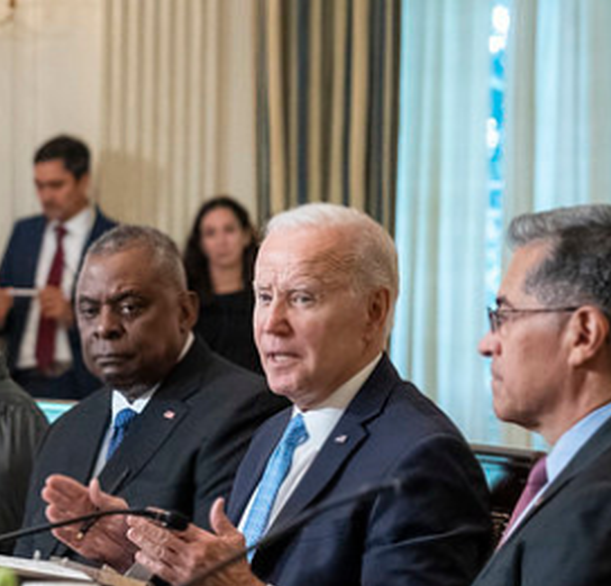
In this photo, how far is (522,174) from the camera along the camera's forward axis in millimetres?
8237

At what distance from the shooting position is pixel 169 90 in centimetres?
798

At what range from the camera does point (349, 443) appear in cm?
346

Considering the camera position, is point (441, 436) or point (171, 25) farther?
point (171, 25)

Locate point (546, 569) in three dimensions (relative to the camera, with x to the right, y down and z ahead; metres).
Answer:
(0.29, 0.33, 2.52)

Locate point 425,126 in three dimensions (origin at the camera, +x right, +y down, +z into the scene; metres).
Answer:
(0.46, -0.63, 8.22)

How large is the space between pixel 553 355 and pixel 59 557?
1.69 metres

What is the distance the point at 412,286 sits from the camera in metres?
8.22

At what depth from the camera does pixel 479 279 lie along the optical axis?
8.17 metres

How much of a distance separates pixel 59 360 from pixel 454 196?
1703 millimetres

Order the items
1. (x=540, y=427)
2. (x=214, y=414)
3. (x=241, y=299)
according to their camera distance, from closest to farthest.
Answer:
(x=540, y=427), (x=214, y=414), (x=241, y=299)

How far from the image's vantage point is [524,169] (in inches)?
324

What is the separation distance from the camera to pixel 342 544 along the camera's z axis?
3.31m

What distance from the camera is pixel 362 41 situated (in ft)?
26.4

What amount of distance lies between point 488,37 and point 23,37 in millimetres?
1784

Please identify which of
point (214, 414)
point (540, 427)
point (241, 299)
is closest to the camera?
point (540, 427)

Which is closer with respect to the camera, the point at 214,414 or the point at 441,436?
the point at 441,436

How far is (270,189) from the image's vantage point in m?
7.98

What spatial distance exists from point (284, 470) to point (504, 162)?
479cm

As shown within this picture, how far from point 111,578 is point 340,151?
4734 mm

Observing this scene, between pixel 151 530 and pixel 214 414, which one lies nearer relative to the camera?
pixel 151 530

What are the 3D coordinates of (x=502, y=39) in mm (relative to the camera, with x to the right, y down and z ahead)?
(755, -973, 8302)

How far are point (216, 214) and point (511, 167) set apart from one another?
1.31m
